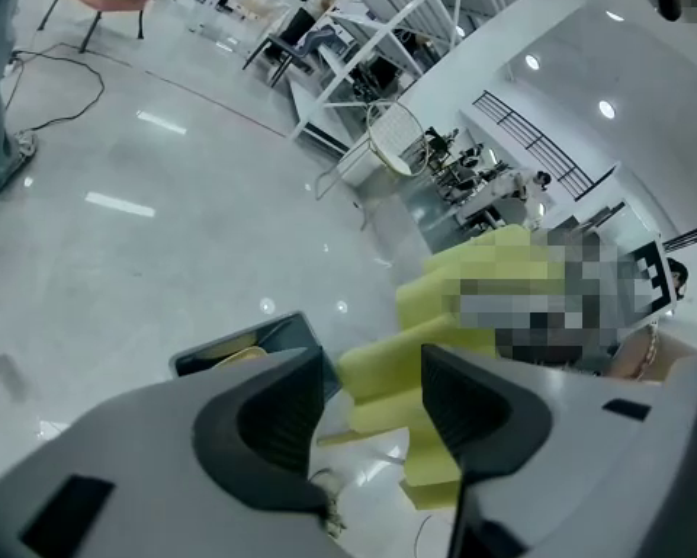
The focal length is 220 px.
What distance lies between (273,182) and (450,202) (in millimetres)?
3669

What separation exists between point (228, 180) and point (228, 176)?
3.3 cm

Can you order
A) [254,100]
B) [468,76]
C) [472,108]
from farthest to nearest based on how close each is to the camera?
[472,108] → [254,100] → [468,76]

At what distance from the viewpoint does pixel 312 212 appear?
1174 millimetres

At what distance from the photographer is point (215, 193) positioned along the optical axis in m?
0.789

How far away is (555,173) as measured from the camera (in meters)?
4.093

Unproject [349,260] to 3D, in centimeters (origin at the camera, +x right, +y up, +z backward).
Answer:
(0.3, 9.7, -118.6)

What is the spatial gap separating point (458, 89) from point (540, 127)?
6.566 metres

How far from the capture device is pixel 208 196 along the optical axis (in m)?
0.761

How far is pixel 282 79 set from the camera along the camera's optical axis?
2001 millimetres

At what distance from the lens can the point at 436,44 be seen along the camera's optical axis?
12.581ft

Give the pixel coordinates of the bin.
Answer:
(260, 340)

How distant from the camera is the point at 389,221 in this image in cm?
148.8

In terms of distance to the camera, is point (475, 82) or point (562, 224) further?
point (562, 224)

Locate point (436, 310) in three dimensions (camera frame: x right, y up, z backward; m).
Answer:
(0.178, -0.068, -0.430)

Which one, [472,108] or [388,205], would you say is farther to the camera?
[472,108]

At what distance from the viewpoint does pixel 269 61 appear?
2.064 m

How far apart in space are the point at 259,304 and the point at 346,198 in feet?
3.545
